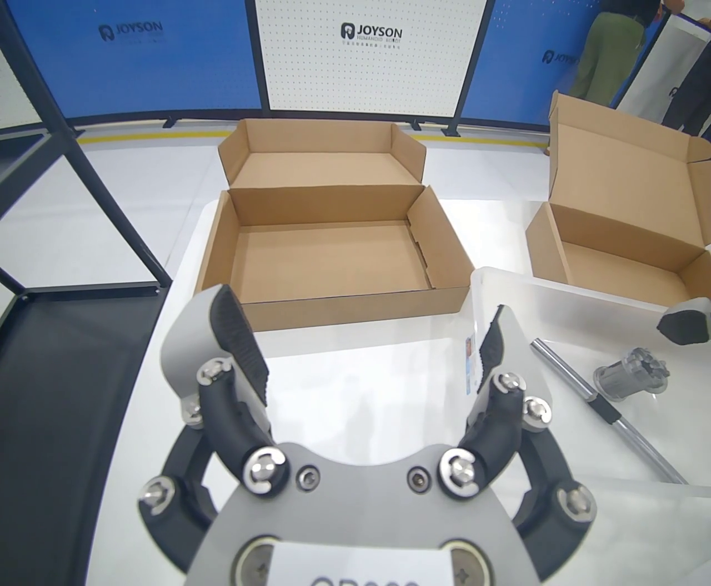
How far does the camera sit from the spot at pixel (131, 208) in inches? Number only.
50.1
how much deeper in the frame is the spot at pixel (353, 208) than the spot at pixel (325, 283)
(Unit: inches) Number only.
2.5
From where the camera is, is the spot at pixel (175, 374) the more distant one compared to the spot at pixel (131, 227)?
no
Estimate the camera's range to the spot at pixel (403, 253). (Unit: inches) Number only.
17.7
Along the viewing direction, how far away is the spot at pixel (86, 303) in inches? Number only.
19.8
